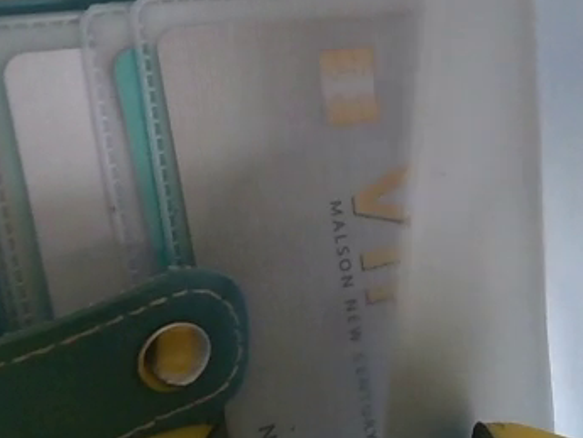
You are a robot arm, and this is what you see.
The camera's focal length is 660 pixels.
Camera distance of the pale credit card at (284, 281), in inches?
4.0 inches
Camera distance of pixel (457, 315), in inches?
4.5 inches
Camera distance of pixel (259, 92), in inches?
3.9 inches
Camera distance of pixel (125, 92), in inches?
3.6 inches
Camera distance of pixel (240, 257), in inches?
3.9 inches
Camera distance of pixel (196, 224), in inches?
3.8 inches
